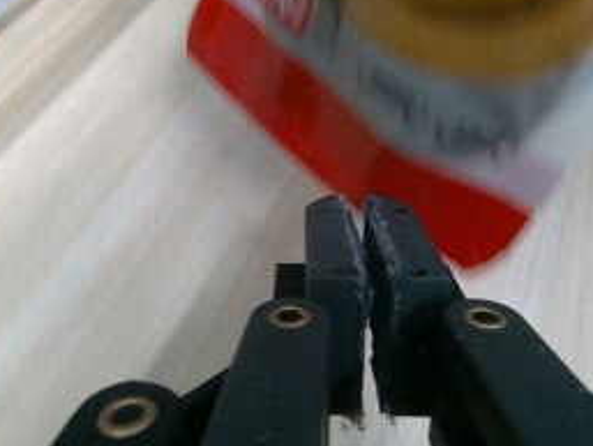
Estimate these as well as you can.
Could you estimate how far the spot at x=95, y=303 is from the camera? Close to 0.131 meters.
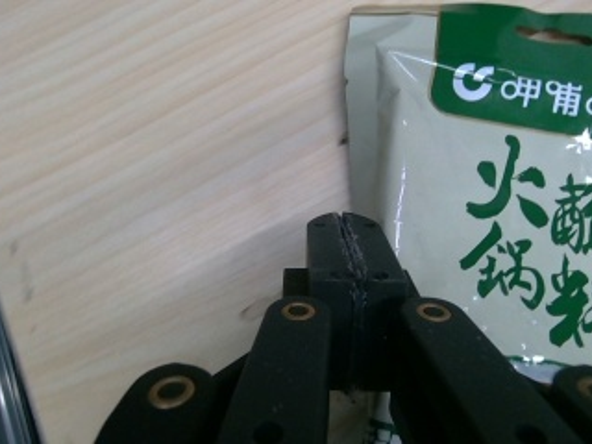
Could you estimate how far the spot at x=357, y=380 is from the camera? Close to 0.079 meters.
